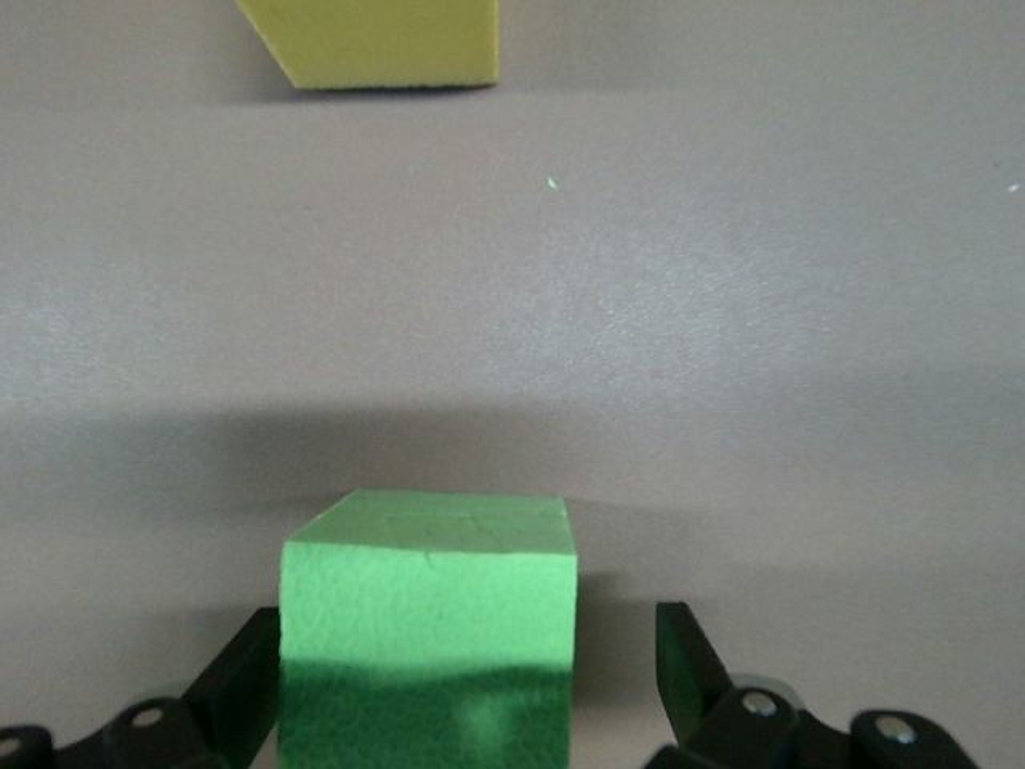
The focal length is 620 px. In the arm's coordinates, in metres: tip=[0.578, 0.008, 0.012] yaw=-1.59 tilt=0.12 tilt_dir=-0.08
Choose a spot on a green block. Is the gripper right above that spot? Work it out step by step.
Green block: pixel (428, 617)
Where the gripper would land: (475, 612)
Offset right in the image ≈ -0.008 m
Offset up in the image ≈ 0.013 m
Image right, in the arm's axes = (cos(yaw), sin(yaw)) = (cos(-1.59), sin(-1.59)) = (-0.019, -1.000)
Image up, in the arm's axes = (-sin(yaw), cos(yaw)) = (1.000, -0.019)
Move = offset right · image right + offset up · image up = -0.008 · (-0.019, -1.000) + 0.013 · (1.000, -0.019) = (0.013, 0.008) m
Goal = tip + move = (0.578, 0.008) + (0.013, 0.008) = (0.591, 0.016) m
Length of the move = √(0.013² + 0.008²) = 0.015 m
Lined up (within 0.02 m)? 0.015 < 0.02, so yes
